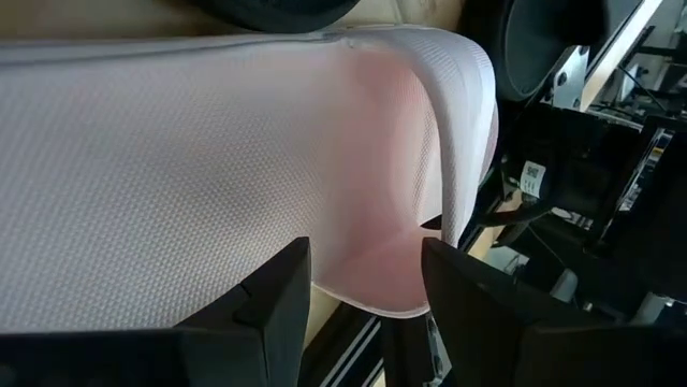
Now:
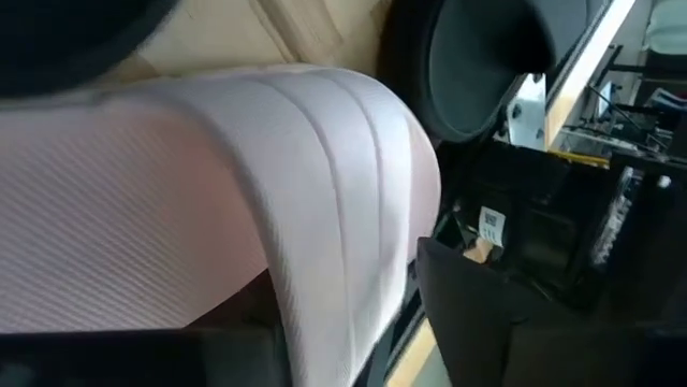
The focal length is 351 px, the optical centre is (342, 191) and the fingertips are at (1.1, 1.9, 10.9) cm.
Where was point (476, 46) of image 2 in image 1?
[539, 16]
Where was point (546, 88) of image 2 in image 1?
[588, 61]
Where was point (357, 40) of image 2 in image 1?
[446, 7]
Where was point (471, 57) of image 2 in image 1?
[535, 25]
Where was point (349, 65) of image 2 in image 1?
[442, 27]
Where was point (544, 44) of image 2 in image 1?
[601, 17]
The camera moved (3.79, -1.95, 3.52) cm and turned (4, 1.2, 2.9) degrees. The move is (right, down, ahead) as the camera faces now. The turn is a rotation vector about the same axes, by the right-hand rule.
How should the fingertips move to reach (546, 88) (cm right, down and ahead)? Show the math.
Match in image 1: (588, 61)
Lens distortion: small
Without the rotation = (588, 61) rotated by (-4, -1.2, -2.9) degrees = (566, 78)
Parallax in x = 566 − 546 = 20 px
Pixels from centre = 566 − 342 = 224 px
Depth = (focal length × move right − pixels from centre × move ahead) ÷ parallax = (351 × 3.79 − 224 × 3.52) ÷ 20 = (1330.29 − 788.48) ÷ 20 = 541.81 ÷ 20 = 27.1 cm
Right of the camera ≈ 16.0 cm
Down from the camera ≈ -8.0 cm
Offset = (right, down, depth) − fingertips = (16.0, -8.0, 27.1) − (1.1, 1.9, 10.9) = (14.9, -9.9, 16.2) cm
Between the fingers? no
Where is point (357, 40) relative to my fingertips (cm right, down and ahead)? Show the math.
Match in image 1: (446, 7)
Lens distortion: small
Without the rotation = (446, 7) rotated by (-4, -1.2, -2.9) degrees = (426, 34)
Parallax in x = 426 − 357 = 69 px
Pixels from centre = 426 − 342 = 84 px
Depth = (focal length × move right − pixels from centre × move ahead) ÷ parallax = (351 × 3.79 − 84 × 3.52) ÷ 69 = (1330.29 − 295.68) ÷ 69 = 1034.61 ÷ 69 = 15.0 cm
Right of the camera = (x − centre x) × depth ÷ focal length = (357 − 342) × 15.0 ÷ 351 = 0.6 cm
Down from the camera = (y − centre y) × depth ÷ focal length = (40 − 191) × 15.0 ÷ 351 = -6.5 cm
Offset = (right, down, depth) − fingertips = (0.6, -6.5, 15.0) − (1.1, 1.9, 10.9) = (-0.5, -8.4, 4.1) cm
Between the fingers? no
